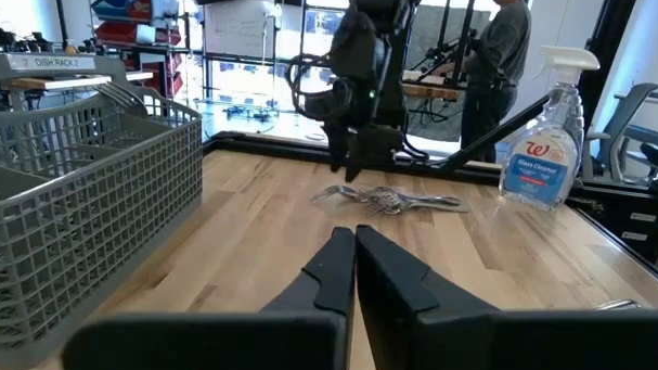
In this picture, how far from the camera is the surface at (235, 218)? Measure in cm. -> around 50.1 centimetres
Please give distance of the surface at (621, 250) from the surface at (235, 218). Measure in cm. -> around 60.2 centimetres
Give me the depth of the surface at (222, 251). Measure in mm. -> around 415 millimetres
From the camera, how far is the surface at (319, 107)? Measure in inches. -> around 19.1 inches
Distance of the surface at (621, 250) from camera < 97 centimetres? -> yes
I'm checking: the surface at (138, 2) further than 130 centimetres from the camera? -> yes
